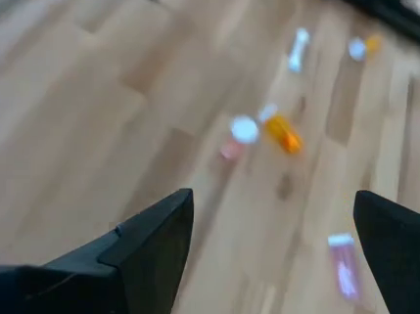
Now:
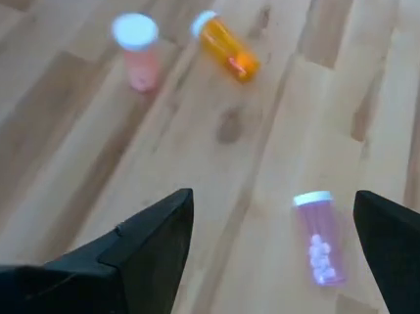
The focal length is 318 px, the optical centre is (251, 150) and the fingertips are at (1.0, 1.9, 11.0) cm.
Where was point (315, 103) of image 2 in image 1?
[337, 171]
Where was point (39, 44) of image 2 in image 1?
[158, 120]
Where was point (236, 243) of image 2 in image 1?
[292, 271]
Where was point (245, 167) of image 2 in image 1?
[295, 217]
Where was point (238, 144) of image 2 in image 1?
[290, 199]
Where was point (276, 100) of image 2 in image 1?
[313, 167]
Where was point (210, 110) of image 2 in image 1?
[272, 173]
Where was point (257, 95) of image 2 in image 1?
[301, 164]
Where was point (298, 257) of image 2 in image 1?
[331, 282]
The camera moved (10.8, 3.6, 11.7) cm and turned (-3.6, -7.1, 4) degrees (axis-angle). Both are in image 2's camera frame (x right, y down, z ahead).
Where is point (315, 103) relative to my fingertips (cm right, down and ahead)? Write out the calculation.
Match in image 1: (337, 171)
Lens distortion: small
With the camera's turn undone = (337, 171) rotated by (3.6, 7.1, -4) degrees = (381, 144)
Parallax in x = 381 - 315 = 66 px
Pixels from centre = 381 - 251 = 130 px
Depth = (focal length * move right - pixels from centre * move ahead) / parallax = (318 * 10.8 - 130 * 11.7) / 66 = (3434.4 - 1521) / 66 = 1913.4 / 66 = 29.0 cm
Right of the camera = (x - centre x) * depth / focal length = (315 - 251) * 29.0 / 318 = 5.8 cm
Down from the camera = (y - centre y) * depth / focal length = (103 - 150) * 29.0 / 318 = -4.3 cm
From the fingertips = (right, down, depth) - fingertips = (5.8, -4.3, 29.0) - (1.0, 1.9, 11.0) = (4.8, -6.2, 18.0) cm
Between the fingers? no
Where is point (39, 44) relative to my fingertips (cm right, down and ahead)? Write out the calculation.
Match in image 1: (158, 120)
Lens distortion: small
With the camera's turn undone = (158, 120) rotated by (3.6, 7.1, -4) degrees = (196, 106)
Parallax in x = 196 - 39 = 157 px
Pixels from centre = 196 - 251 = -55 px
Depth = (focal length * move right - pixels from centre * move ahead) / parallax = (318 * 10.8 - (-55) * 11.7) / 157 = (3434.4 - (-643.5)) / 157 = 4077.9 / 157 = 26.0 cm
Right of the camera: about -17.6 cm
Down from the camera: about -8.7 cm
From the fingertips = (right, down, depth) - fingertips = (-17.6, -8.7, 26.0) - (1.0, 1.9, 11.0) = (-18.6, -10.6, 15.0) cm
Between the fingers? no
